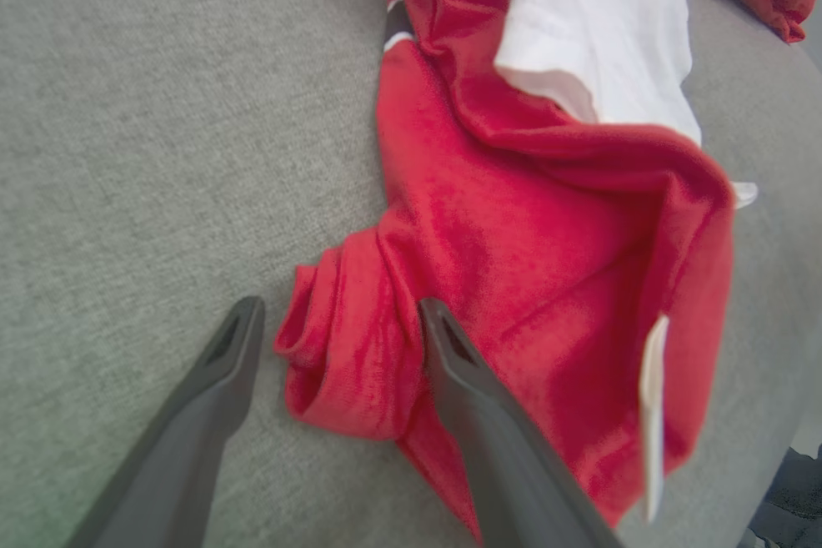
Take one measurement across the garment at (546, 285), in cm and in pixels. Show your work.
Real span ≈ 8.5 cm
Opposite edges: (378, 224), (717, 348)
Span in pixels = √((717 - 378)² + (348 - 224)²) = 361 px
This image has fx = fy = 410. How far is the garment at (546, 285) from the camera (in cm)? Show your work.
Depth = focal length × real span / span in pixels = 410 × 8.5 / 361 = 9.7 cm
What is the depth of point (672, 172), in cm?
9.1
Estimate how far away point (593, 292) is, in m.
0.106
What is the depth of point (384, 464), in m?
0.099
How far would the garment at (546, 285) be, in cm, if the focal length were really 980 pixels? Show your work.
Depth = focal length × real span / span in pixels = 980 × 8.5 / 361 = 23.1 cm
